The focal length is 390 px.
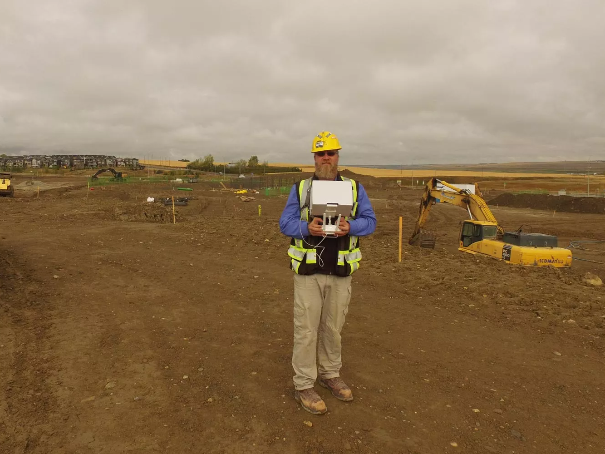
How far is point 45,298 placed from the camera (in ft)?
23.0

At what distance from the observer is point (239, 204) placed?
35752 mm

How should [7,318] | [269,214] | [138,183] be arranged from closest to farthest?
[7,318] → [269,214] → [138,183]

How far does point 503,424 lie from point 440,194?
13.0 m

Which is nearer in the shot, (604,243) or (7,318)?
(7,318)

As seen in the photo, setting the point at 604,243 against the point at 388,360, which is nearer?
the point at 388,360

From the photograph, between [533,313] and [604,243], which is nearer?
[533,313]

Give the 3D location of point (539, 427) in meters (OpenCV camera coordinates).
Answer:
(2.24, 1.89, 3.62)

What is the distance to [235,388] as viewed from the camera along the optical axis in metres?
4.07

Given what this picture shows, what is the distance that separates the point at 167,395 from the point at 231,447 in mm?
1081

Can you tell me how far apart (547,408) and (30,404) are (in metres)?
5.11

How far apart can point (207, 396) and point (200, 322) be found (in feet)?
7.43

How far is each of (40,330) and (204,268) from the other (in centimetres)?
430

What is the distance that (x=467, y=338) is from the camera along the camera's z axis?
583 cm

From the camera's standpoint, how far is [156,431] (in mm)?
3381

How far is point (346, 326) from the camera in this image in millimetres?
6016

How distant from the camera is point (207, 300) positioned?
23.7 feet

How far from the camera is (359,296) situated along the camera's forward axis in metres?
7.80

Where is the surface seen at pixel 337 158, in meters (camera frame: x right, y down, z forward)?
(0.33, -0.64, 3.64)

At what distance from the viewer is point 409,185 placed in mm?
78162

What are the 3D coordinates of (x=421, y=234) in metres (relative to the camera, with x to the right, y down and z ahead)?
(4.95, 0.31, 16.07)

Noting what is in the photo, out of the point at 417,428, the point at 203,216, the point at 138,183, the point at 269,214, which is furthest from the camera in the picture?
the point at 138,183

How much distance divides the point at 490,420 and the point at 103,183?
54385 millimetres
